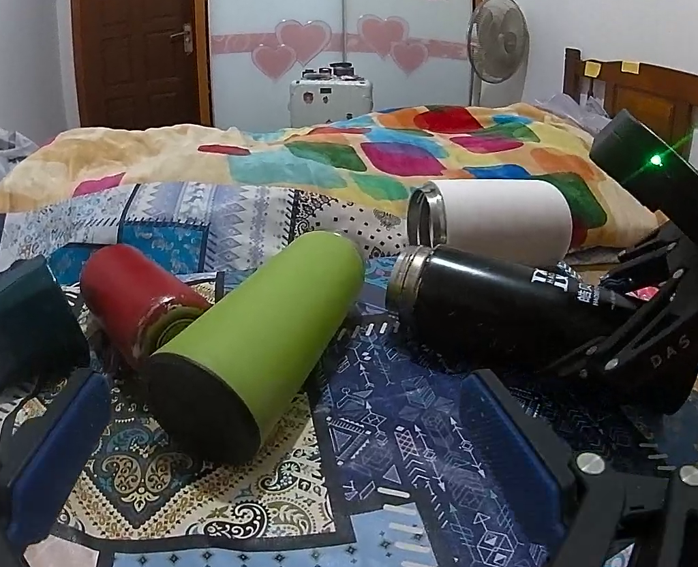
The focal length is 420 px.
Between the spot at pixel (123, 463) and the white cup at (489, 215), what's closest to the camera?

the spot at pixel (123, 463)

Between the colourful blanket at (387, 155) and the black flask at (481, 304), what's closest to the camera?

the black flask

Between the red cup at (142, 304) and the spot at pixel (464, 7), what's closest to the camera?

the red cup at (142, 304)

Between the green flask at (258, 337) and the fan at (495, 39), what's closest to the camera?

the green flask

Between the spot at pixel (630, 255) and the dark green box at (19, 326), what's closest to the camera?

the dark green box at (19, 326)

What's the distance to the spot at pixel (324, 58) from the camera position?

194.5 centimetres

